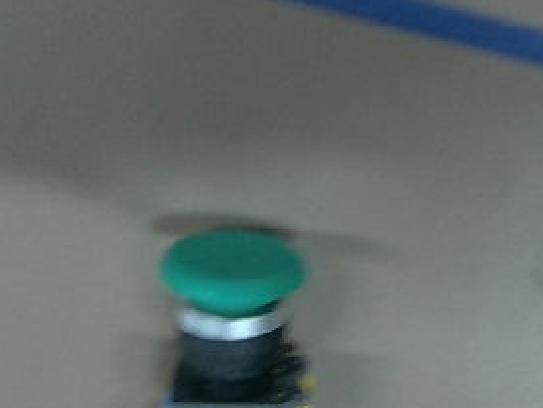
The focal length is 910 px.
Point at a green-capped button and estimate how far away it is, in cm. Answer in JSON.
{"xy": [230, 273], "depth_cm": 23.1}
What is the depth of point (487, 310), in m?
0.272
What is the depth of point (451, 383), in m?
0.277
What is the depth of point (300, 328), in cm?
26.9
